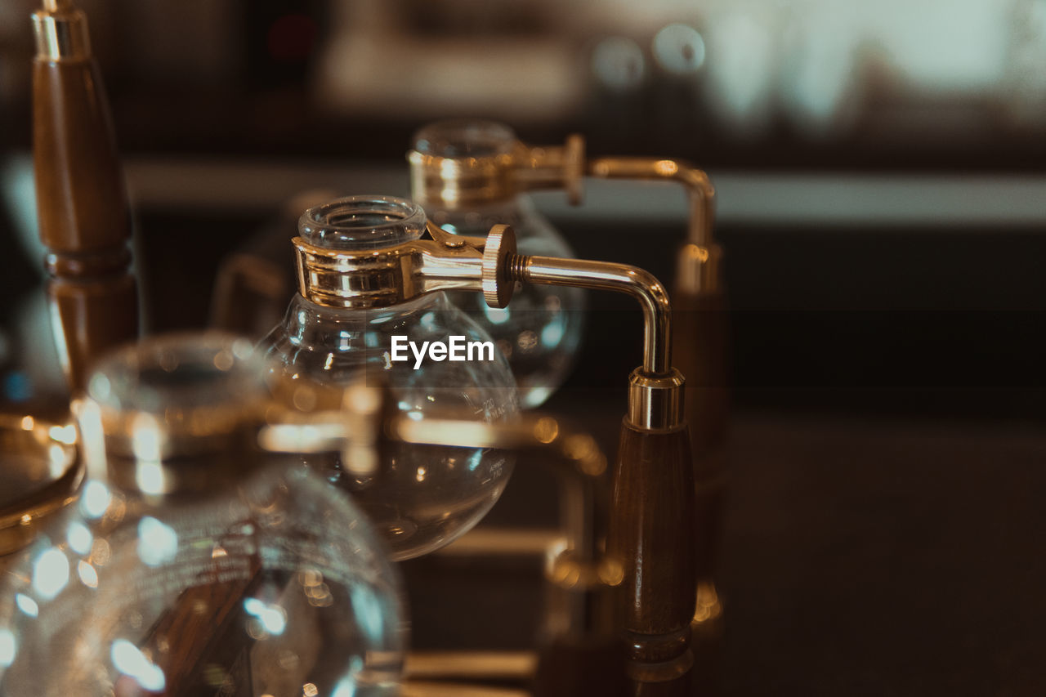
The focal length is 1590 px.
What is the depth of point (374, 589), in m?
0.48
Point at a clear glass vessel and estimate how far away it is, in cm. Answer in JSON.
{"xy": [415, 388], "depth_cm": 53.4}
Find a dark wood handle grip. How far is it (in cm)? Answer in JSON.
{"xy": [81, 212], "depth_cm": 62.9}
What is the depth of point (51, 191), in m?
0.63
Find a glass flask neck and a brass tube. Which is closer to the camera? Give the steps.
Glass flask neck: at (176, 413), depth ≈ 42.2 cm
Brass tube: at (611, 283), depth ≈ 53.1 cm
Compare the depths: 42.2 < 53.1
Answer: glass flask neck
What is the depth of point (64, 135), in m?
0.62
